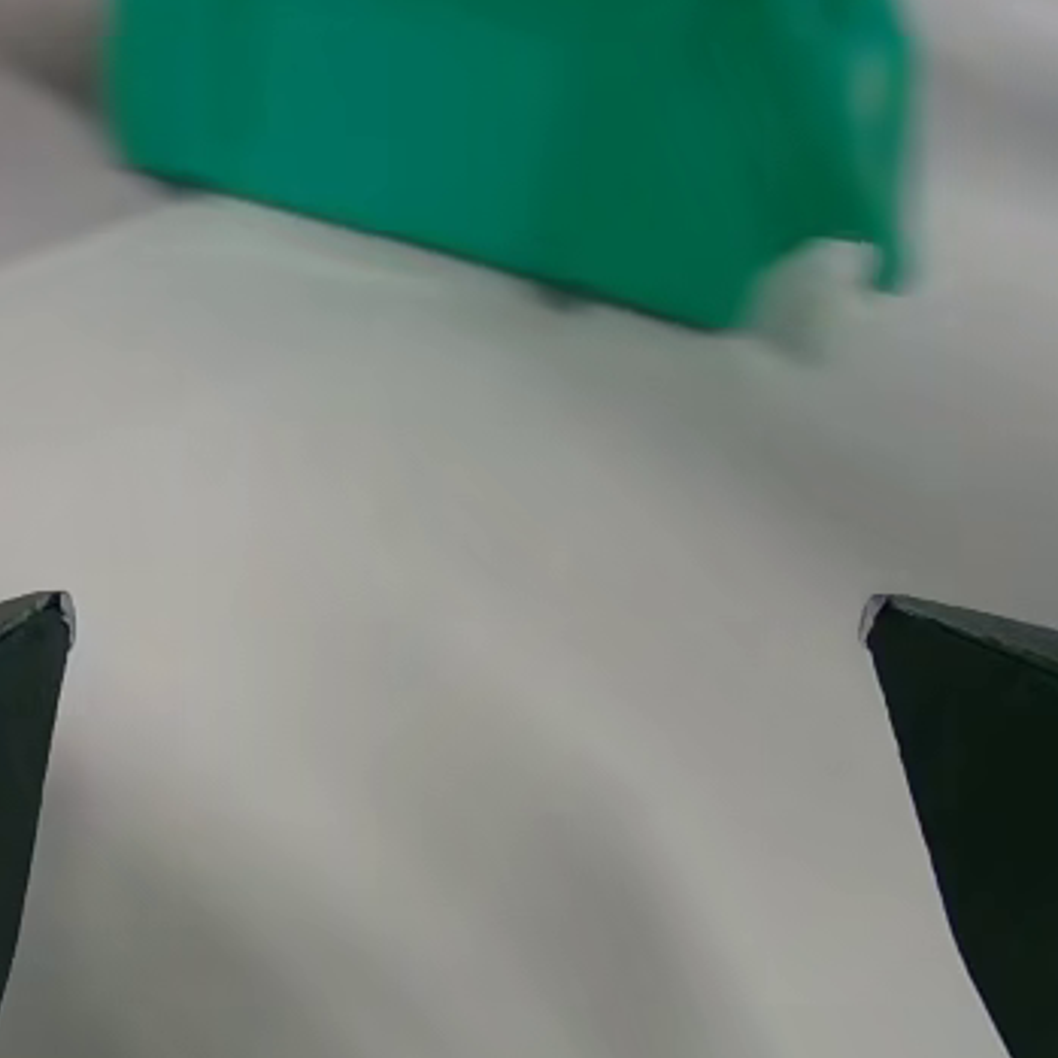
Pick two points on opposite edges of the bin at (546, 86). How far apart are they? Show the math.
Physical size ~ 17.7 cm
Edge pixels: (107, 86), (910, 86)
Size in the image = 910 - 107 = 803 px
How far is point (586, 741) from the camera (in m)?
0.17
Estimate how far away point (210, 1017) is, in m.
0.14
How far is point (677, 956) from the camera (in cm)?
14.6
